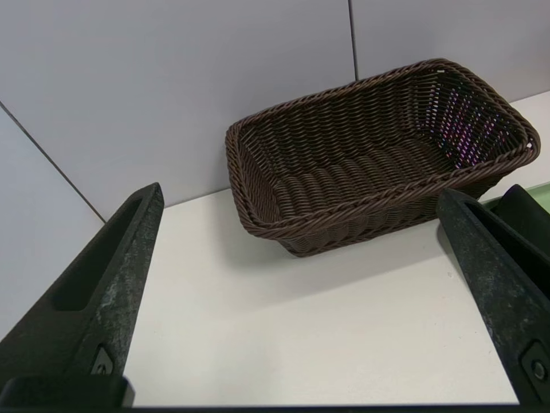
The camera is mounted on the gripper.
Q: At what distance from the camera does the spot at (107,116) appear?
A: approx. 44.3 cm
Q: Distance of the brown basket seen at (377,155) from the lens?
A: approx. 50.8 cm
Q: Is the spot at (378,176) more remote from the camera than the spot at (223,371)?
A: yes
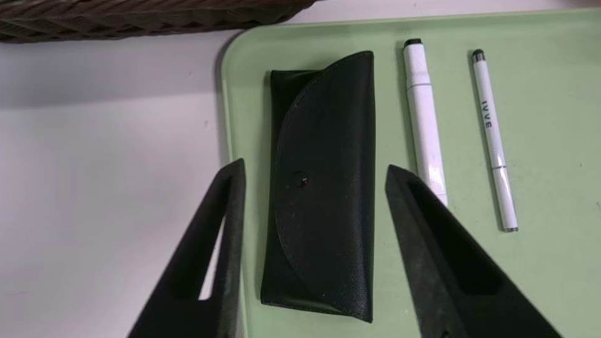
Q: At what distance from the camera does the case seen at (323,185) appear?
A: approx. 25.2 cm
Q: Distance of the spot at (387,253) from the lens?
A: approx. 28.6 cm
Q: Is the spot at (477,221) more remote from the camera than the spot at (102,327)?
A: yes
